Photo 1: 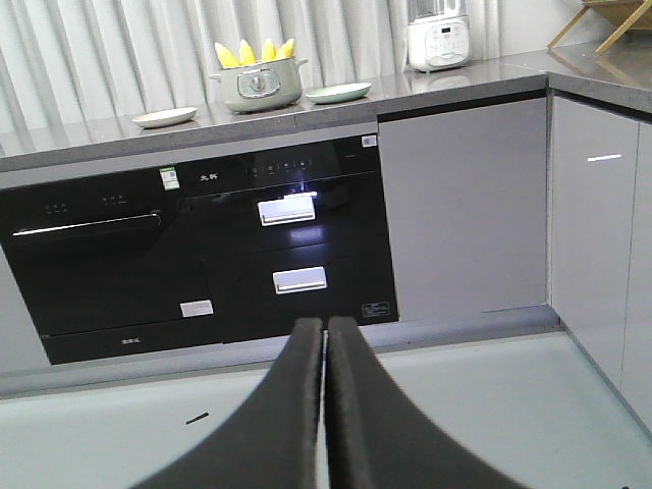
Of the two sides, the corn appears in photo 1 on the left.
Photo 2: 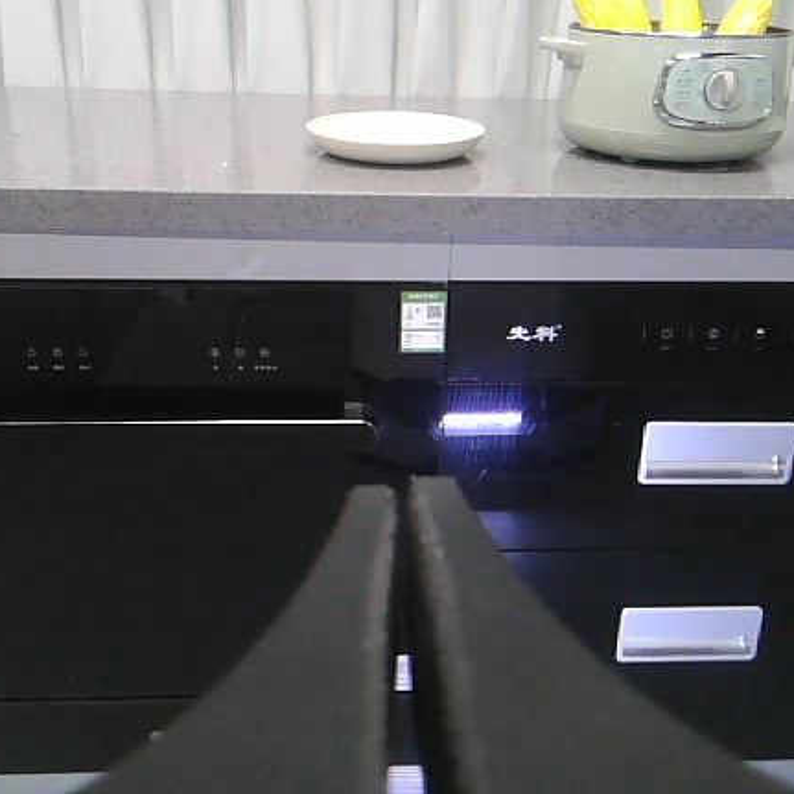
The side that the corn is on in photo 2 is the right.
